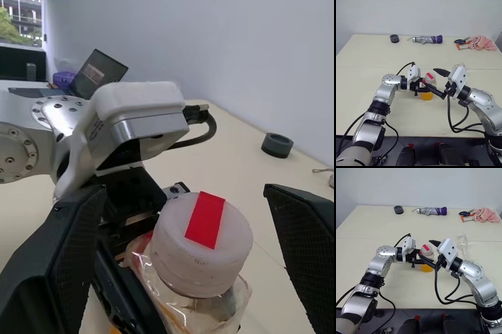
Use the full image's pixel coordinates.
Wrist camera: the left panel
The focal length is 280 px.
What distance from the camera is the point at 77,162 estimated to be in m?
0.155

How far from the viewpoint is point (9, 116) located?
0.580ft

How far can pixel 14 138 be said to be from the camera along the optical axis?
179 millimetres

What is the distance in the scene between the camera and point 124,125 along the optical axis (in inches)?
4.53

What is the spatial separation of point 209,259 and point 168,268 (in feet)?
0.058

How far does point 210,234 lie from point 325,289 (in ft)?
0.141

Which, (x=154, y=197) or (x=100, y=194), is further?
(x=154, y=197)

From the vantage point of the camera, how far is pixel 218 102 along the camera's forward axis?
0.870 metres

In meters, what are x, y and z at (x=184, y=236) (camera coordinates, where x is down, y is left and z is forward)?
(0.026, -0.006, 0.103)

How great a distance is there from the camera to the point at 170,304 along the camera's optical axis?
4.27 inches

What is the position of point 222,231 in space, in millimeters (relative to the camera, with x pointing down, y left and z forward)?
(25, -22, 109)

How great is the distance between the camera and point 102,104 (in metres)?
0.116

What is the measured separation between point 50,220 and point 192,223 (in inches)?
2.25

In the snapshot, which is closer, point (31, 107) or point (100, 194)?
point (100, 194)

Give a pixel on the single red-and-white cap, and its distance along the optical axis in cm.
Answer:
(201, 238), 10.4 cm

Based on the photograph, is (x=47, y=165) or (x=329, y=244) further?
(x=47, y=165)

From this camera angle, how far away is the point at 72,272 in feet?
0.222

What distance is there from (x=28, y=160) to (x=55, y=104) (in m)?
0.047
